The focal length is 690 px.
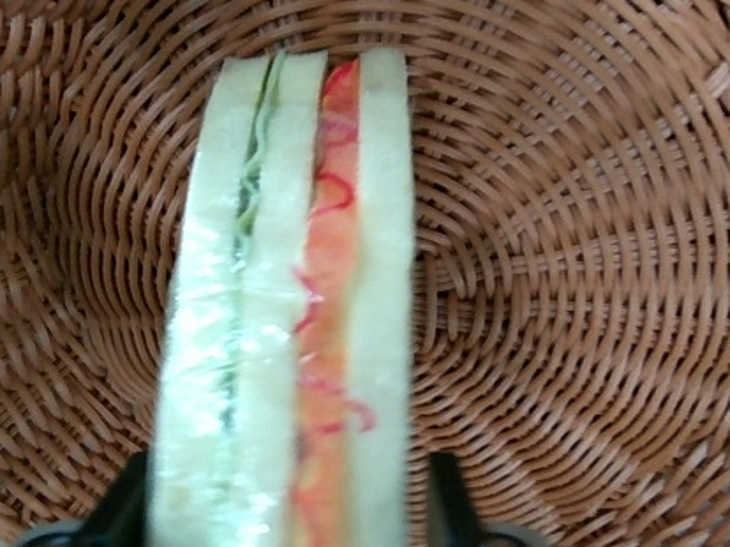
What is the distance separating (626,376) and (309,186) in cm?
12.2

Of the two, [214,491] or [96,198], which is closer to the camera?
[214,491]

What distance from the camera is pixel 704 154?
17.8cm

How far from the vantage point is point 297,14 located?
0.578 ft

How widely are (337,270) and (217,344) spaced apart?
2.8 cm

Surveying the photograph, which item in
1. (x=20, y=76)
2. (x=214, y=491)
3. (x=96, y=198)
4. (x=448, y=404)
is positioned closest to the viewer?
(x=214, y=491)

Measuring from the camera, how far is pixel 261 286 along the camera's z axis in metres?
0.139

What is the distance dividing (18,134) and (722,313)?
0.682 feet

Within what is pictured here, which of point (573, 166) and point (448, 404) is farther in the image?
point (448, 404)

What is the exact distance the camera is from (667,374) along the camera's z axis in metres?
0.207

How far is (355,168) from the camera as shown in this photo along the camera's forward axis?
0.486 ft

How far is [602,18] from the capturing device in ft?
0.552

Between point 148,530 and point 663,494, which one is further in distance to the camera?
point 663,494

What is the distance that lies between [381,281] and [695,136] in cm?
9.7

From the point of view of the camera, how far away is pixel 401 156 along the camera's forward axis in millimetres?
150

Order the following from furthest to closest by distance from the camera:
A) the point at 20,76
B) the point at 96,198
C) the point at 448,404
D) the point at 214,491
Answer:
the point at 448,404
the point at 96,198
the point at 20,76
the point at 214,491

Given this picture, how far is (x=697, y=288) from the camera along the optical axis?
0.633 ft

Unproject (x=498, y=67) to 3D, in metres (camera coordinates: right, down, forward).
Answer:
(0.034, -0.053, 0.177)

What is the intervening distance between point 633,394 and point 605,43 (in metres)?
0.105

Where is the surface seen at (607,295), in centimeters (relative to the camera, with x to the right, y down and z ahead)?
(7.0, 0.6, 20.0)

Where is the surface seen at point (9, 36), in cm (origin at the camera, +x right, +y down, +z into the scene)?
(-9.2, -6.1, 17.2)

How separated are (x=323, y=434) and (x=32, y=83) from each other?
0.428 ft

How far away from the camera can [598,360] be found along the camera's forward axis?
0.681 ft
